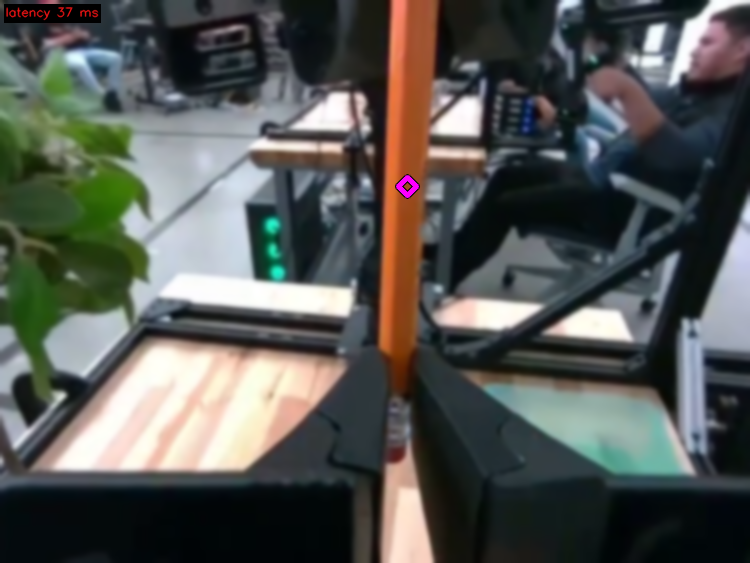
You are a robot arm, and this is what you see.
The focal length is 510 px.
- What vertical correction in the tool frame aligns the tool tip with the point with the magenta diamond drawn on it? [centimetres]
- 4.1 cm up
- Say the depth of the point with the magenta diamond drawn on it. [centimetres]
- 9.0 cm
